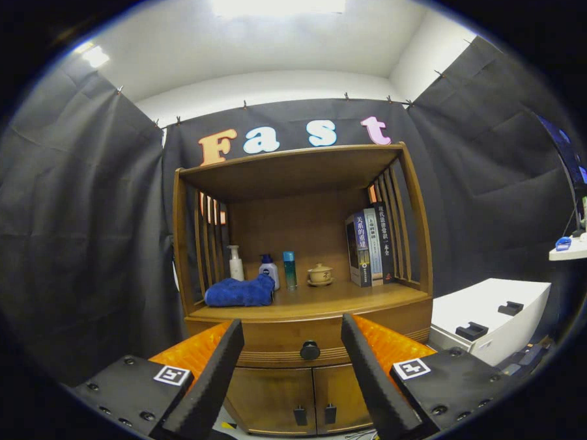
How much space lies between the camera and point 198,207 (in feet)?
1.879

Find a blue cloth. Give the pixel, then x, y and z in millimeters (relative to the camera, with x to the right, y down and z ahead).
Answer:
(240, 292), at (-129, 201, 480)

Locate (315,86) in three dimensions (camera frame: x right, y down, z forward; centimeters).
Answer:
(19.6, -133.9, 150.4)

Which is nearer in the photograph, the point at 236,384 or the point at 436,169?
the point at 236,384

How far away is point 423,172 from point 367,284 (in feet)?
3.509

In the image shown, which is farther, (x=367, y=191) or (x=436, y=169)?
(x=436, y=169)

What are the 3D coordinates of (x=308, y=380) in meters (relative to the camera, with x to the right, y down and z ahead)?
(0.035, 0.400, 0.336)

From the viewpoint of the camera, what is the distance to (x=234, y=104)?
151.0 cm

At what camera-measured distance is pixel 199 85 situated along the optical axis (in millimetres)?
1600

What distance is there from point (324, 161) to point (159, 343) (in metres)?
1.381

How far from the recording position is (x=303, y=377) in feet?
1.112

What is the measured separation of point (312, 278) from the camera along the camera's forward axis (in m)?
0.693

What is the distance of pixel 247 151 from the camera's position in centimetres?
139.0

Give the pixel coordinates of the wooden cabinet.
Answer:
[303, 284]

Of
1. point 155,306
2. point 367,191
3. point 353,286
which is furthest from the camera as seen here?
point 155,306

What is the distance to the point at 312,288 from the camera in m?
0.677

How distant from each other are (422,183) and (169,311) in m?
1.854

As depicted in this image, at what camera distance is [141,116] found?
113.9 cm

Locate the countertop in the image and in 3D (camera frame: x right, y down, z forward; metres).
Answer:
[337,295], at (0.119, 0.232, 0.531)

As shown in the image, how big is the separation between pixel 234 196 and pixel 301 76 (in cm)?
168.1

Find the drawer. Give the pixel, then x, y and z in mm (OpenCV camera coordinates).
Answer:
(308, 345), at (29, 270, 333)
